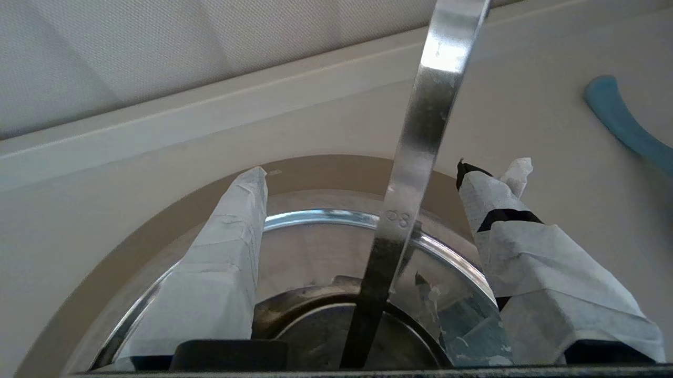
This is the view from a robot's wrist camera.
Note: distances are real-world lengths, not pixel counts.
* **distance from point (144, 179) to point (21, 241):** 3.2 inches
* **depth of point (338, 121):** 9.2 inches
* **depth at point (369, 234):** 7.5 inches
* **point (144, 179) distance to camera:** 8.9 inches
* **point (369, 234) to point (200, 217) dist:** 4.0 inches
